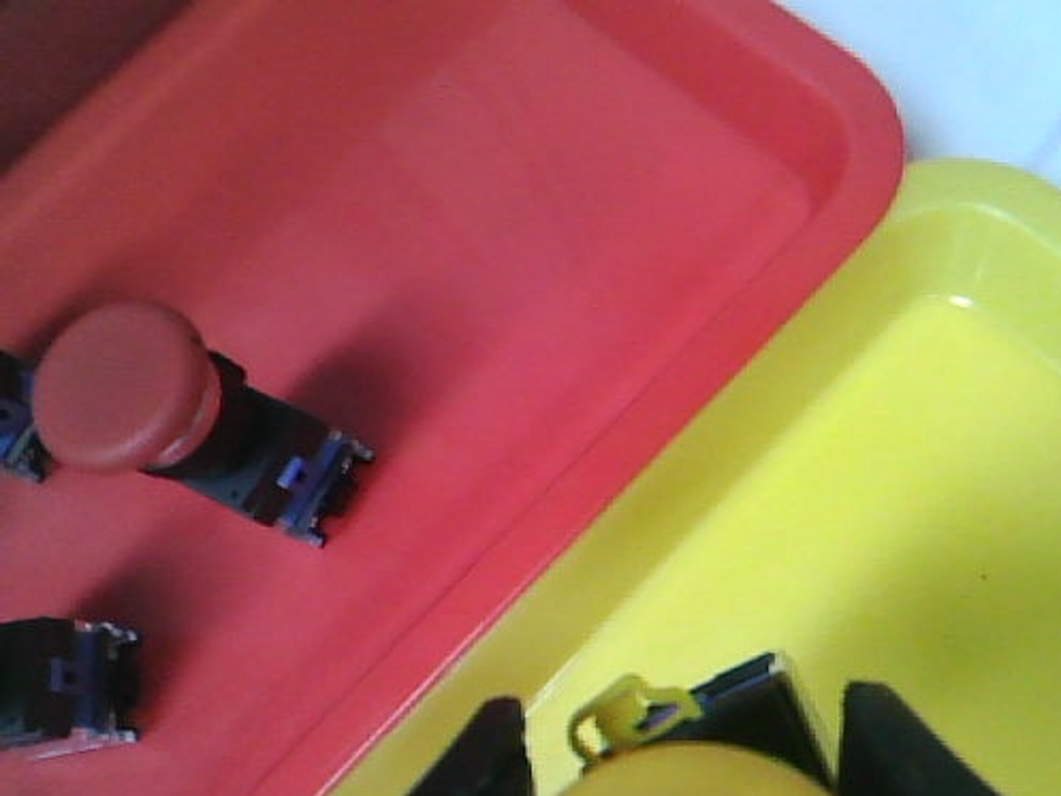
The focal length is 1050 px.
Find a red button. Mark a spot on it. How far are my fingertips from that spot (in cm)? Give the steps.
Where the fingertips would meet: pixel (703, 776), depth ~ 11.7 cm
Red button: pixel (124, 385), depth ~ 21.7 cm
Forward = object depth - fingertip depth = 21.7 - 11.7 = 10.0 cm
Right of the fingertips ~ -11.6 cm
Down from the fingertips ~ -5.3 cm
Distance = sqrt(forward**2 + right**2 + down**2) = sqrt(10.0**2 + (-11.6)**2 + (-5.3)**2) = 16.2 cm
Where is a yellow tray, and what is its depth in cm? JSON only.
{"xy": [1021, 485], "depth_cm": 25.7}
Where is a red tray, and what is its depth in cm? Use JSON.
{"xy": [492, 233], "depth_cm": 30.2}
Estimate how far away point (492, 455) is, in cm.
28.3
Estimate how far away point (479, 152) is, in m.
0.311
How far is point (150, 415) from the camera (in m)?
0.215
